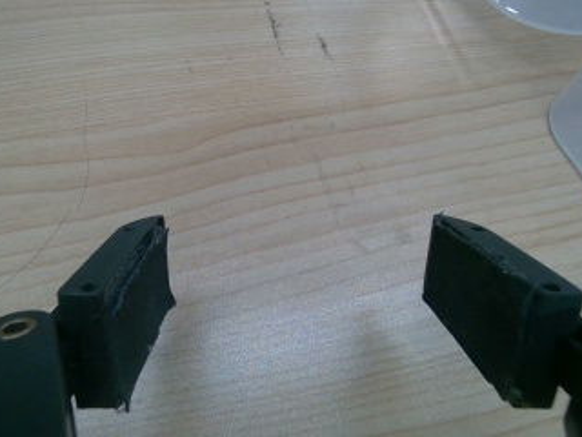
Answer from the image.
1. Is the surface at column 462, row 119 nearer the camera than the surface at column 119, row 303 is? Format: JSON
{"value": false}
2. Looking at this photo, what's the depth of the surface at column 326, row 79, in millimeters? Format: JSON
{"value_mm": 179}
3. Does the surface at column 51, row 26 lie farther from the camera than the surface at column 37, row 193? Format: JSON
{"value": true}
4. Next, the distance between the surface at column 51, row 26 and the surface at column 119, row 303. Report lengths in millimeters. Format: JSON
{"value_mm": 179}
5. The surface at column 462, row 119 and the surface at column 326, row 79: distance, in millimeters? Format: JSON
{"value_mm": 61}
6. Is the surface at column 35, row 232 nearer the camera than the surface at column 90, row 328, or is it the reverse? Format: JSON
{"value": "surface at column 90, row 328"}
7. How far is the surface at column 90, row 328 located from the surface at column 35, row 232, in millimeters? Format: JSON
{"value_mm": 86}
